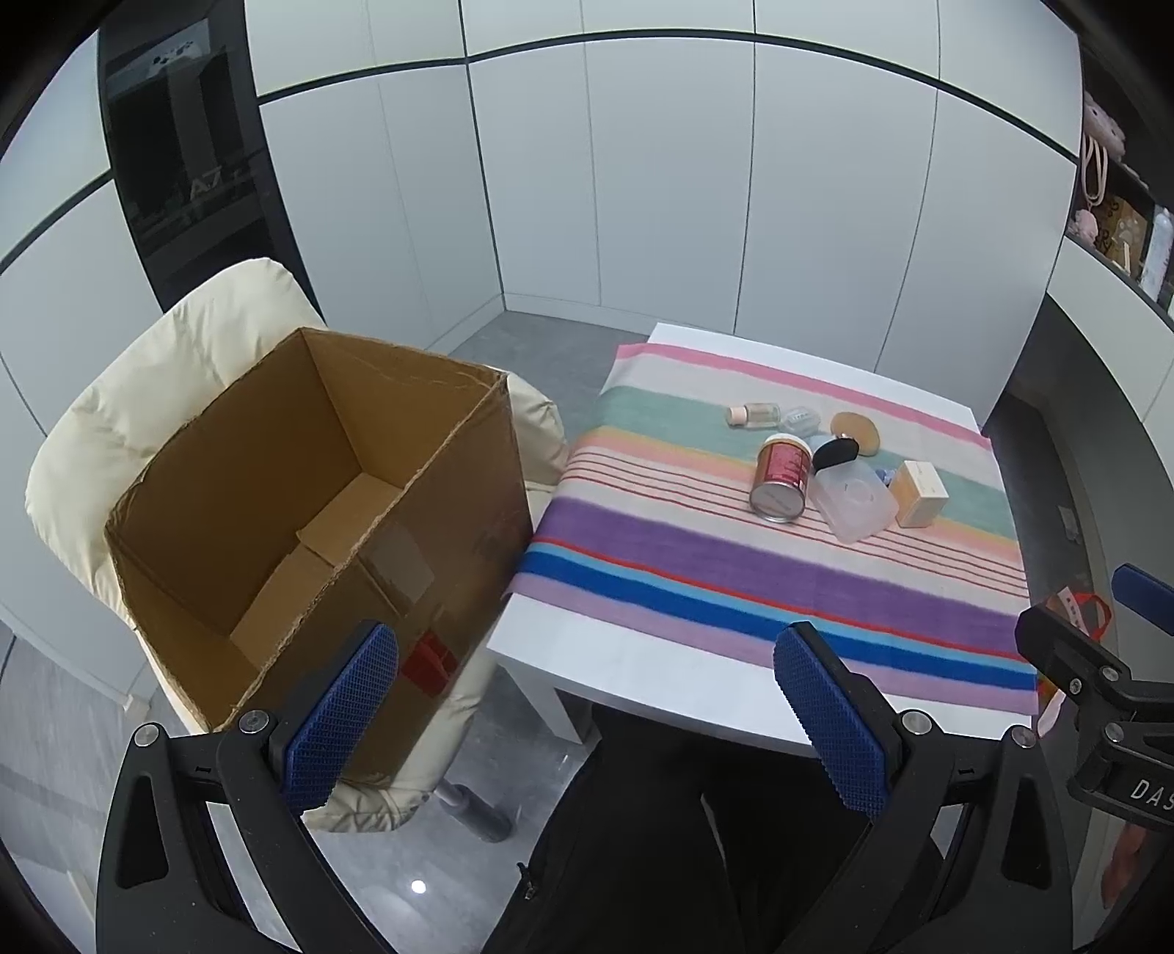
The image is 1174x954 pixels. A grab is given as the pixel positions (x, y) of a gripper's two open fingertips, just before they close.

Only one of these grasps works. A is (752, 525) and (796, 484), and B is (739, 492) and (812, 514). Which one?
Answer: B

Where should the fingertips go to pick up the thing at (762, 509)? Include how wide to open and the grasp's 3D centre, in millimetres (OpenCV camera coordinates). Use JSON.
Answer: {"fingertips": [[744, 470], [814, 489]], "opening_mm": 74, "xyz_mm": [194, -16, 415]}

